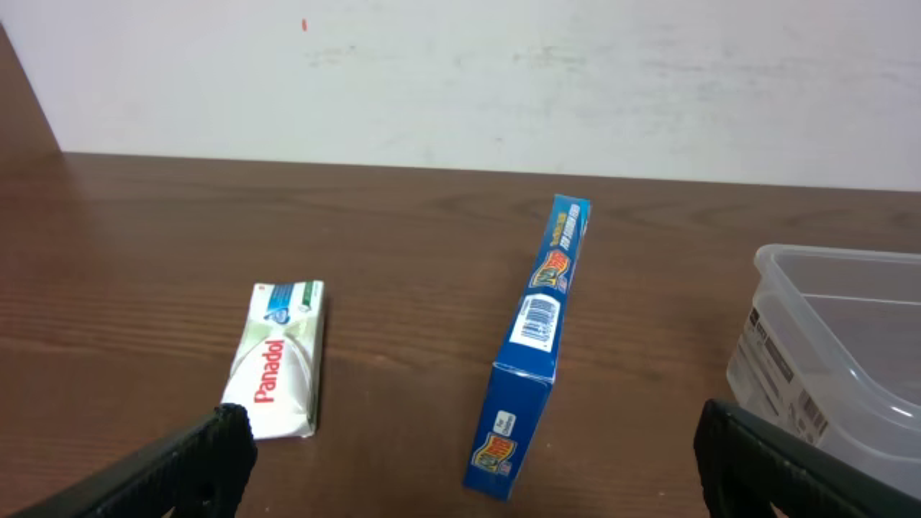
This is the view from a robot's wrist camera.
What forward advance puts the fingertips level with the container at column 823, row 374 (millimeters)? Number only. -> 105
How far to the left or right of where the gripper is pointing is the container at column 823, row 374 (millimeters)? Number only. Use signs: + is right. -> +174
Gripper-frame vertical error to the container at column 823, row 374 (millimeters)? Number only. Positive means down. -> +75
